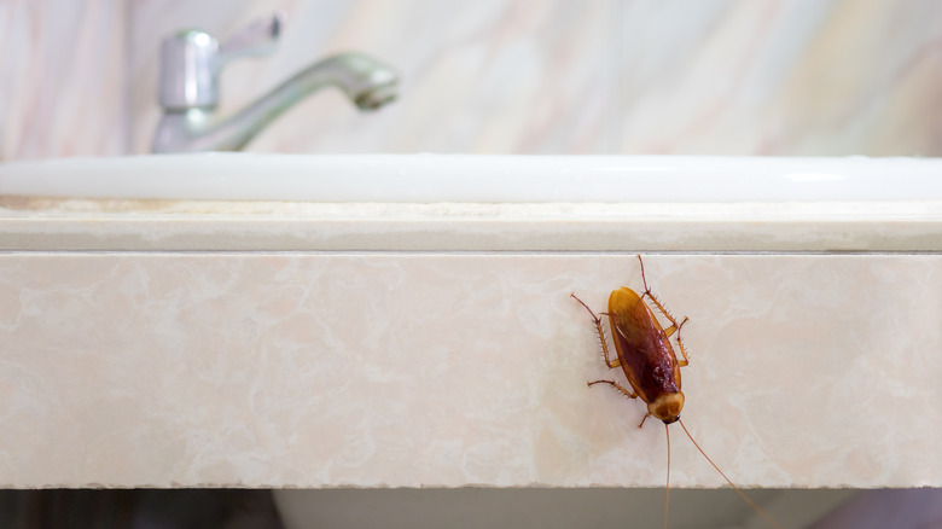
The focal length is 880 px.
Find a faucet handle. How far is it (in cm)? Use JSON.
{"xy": [207, 62], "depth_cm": 44.8}
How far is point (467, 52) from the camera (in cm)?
53.2
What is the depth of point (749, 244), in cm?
29.2
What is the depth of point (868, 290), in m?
0.293
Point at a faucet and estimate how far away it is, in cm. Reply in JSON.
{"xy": [240, 127], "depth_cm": 44.5}
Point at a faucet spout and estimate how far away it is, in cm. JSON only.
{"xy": [274, 104], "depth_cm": 43.9}
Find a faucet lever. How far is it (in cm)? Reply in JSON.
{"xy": [253, 39], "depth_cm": 45.1}
